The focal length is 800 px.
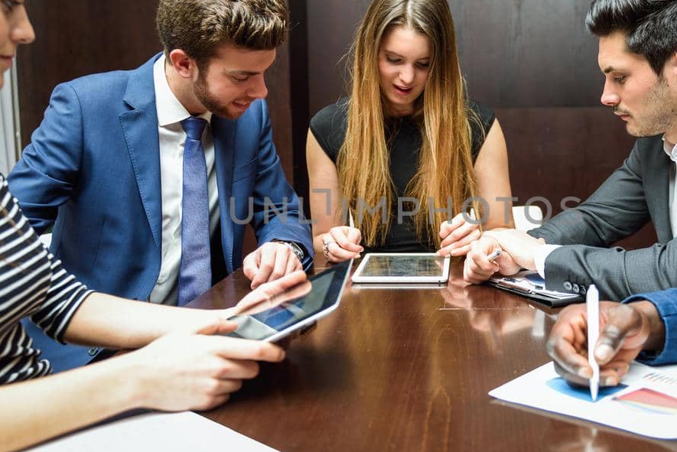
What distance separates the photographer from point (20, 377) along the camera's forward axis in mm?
1272

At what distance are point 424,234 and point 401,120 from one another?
42cm

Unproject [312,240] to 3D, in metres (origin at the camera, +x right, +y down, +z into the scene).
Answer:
(-0.08, 0.05, 2.54)

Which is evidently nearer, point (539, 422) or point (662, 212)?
point (539, 422)

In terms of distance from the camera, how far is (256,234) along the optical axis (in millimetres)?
2376

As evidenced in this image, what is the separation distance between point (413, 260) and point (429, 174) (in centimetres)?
68

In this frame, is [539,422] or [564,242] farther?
[564,242]

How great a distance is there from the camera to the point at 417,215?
9.17ft

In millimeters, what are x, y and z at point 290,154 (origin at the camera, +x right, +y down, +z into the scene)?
(-255, -385, 4312)

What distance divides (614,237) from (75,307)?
5.38ft

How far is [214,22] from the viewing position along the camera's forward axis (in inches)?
84.4

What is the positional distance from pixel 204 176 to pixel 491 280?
0.88 metres

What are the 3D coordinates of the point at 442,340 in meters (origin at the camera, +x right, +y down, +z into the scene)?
(0.19, 0.20, 1.41)

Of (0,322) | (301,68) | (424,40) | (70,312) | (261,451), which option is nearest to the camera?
(261,451)

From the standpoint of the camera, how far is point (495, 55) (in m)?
4.20

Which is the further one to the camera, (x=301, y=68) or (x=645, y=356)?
(x=301, y=68)

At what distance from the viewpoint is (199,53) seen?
7.10ft

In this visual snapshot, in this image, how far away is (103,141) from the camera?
2.17 metres

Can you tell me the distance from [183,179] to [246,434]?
1325 millimetres

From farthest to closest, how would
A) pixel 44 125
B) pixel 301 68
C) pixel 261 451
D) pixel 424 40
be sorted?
1. pixel 301 68
2. pixel 424 40
3. pixel 44 125
4. pixel 261 451

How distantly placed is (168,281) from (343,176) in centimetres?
81

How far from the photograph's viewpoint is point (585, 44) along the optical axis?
13.4ft

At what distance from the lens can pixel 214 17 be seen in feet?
7.07
